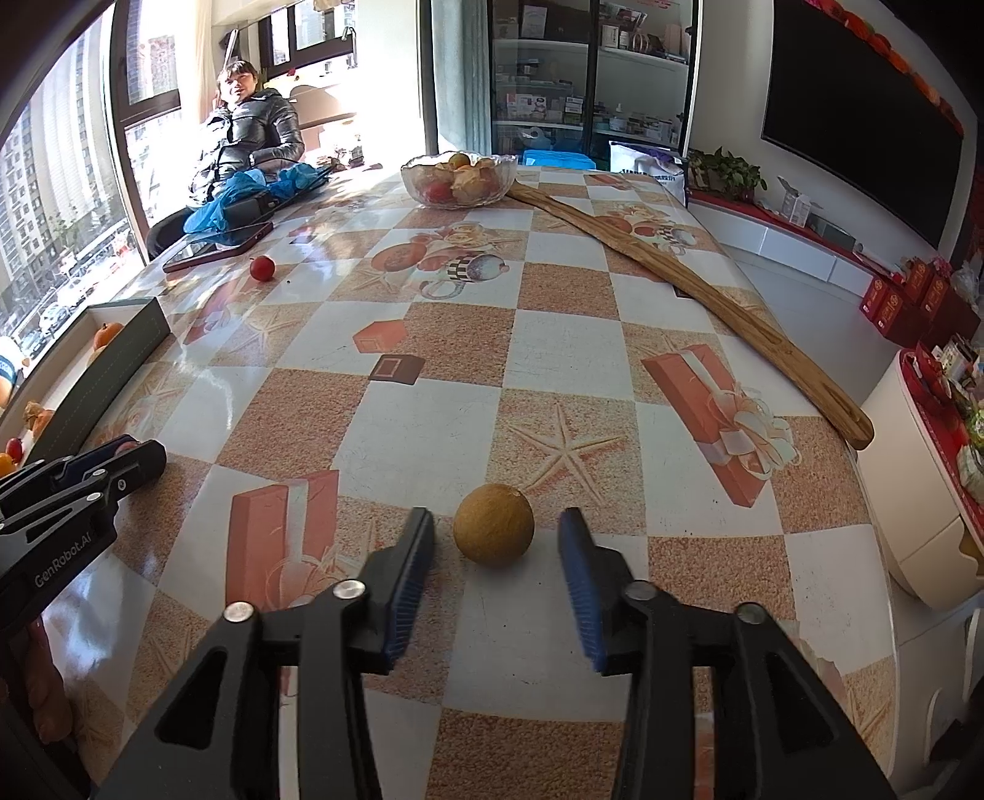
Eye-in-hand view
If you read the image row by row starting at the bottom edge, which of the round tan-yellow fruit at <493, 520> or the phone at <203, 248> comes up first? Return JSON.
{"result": "the round tan-yellow fruit"}
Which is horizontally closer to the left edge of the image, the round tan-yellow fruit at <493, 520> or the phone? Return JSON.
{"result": "the phone"}
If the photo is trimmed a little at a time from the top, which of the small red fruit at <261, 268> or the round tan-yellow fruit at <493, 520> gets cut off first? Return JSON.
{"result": "the small red fruit"}
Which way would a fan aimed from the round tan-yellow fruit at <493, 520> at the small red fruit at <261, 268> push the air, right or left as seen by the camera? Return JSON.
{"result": "left"}
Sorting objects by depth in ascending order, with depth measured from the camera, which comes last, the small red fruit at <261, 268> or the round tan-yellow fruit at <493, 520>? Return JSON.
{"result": "the small red fruit"}
